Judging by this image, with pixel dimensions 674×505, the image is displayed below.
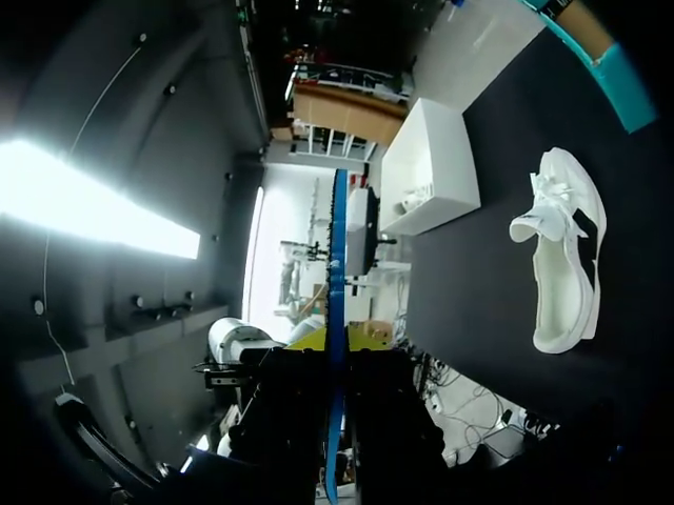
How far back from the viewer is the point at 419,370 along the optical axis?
1.68m

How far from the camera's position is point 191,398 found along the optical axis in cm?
289.6

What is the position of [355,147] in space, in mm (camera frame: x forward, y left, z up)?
(4859, -384, 2359)

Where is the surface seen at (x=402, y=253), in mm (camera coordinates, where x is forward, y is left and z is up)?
(2249, -660, -50)

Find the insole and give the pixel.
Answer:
[334,273]

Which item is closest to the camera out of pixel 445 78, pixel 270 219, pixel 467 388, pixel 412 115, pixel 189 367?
pixel 412 115

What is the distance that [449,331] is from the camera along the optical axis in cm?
51.3

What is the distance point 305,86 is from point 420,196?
10.131 ft

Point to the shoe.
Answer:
[562,264]

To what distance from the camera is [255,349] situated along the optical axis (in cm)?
21.8

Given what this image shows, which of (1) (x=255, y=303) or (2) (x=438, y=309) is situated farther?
(1) (x=255, y=303)

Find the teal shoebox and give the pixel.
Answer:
(589, 46)

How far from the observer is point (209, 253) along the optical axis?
4062mm

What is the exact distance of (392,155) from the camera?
30.14 inches

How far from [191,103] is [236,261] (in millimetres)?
3263

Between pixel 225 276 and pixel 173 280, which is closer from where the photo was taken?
pixel 173 280

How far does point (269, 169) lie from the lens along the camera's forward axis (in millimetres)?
4871

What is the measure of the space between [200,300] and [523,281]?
4739mm

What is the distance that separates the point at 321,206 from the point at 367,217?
324.6cm

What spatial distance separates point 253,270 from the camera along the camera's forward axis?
4533 millimetres
